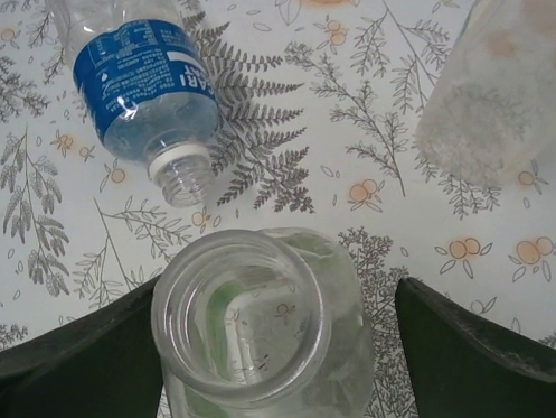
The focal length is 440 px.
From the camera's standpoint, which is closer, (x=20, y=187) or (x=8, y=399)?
(x=8, y=399)

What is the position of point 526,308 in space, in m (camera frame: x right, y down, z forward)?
(0.128, 0.051, 0.219)

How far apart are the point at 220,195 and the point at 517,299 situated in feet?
0.553

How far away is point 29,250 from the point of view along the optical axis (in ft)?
0.823

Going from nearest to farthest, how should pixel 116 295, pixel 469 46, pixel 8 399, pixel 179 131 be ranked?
1. pixel 8 399
2. pixel 469 46
3. pixel 179 131
4. pixel 116 295

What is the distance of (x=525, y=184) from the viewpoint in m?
0.241

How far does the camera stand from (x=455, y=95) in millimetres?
198

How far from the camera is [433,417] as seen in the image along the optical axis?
0.107m

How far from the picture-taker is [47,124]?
27.8 centimetres

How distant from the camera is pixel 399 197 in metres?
0.244

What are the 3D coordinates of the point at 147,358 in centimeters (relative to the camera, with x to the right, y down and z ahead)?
(-3.5, 4.0, 11.7)

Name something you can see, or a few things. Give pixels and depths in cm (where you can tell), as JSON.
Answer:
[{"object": "blue-label bottle", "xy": [139, 70], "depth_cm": 21.0}, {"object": "green-tinted bottle", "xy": [257, 345]}]

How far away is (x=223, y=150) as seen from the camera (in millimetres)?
263

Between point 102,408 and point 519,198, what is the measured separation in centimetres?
23.1

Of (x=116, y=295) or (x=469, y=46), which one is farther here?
(x=116, y=295)

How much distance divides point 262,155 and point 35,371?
0.200 m

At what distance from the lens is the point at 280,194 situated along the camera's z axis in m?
0.250

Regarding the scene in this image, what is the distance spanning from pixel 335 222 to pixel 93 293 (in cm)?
13.7
